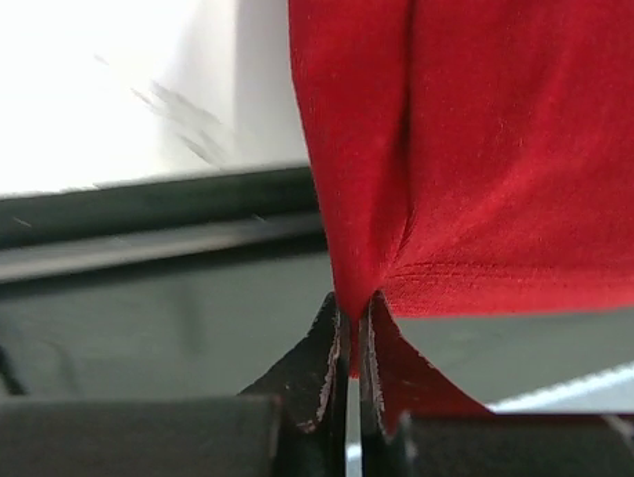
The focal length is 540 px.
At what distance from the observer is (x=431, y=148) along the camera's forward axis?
13.2 cm

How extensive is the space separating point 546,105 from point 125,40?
0.103 meters

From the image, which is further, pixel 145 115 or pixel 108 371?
pixel 108 371

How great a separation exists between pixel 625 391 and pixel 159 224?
0.300 meters

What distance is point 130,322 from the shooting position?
0.557ft

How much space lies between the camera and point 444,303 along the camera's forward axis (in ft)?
0.495

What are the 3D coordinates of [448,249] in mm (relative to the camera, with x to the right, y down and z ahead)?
(35, 3, 141)

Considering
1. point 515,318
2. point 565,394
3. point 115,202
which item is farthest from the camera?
point 565,394

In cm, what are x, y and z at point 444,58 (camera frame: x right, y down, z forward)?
(3.1, -4.3, 12.8)

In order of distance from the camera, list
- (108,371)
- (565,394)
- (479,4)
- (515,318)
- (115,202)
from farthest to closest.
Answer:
(565,394), (515,318), (108,371), (115,202), (479,4)

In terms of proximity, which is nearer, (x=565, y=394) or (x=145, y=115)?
(x=145, y=115)

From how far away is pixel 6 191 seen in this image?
0.448 ft

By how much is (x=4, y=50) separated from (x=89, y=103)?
0.019 metres

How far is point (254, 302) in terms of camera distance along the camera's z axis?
0.591ft

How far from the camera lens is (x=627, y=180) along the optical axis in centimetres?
14.8

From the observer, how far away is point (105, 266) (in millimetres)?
157

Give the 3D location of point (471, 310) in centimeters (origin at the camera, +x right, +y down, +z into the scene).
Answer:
(4.5, 2.1, 15.5)

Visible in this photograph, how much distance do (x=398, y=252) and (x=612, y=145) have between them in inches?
2.71

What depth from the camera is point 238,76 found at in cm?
13.5

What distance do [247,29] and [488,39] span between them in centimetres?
5.8

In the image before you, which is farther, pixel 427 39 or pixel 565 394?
pixel 565 394

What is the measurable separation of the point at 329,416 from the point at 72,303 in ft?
0.370

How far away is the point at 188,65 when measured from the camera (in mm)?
130
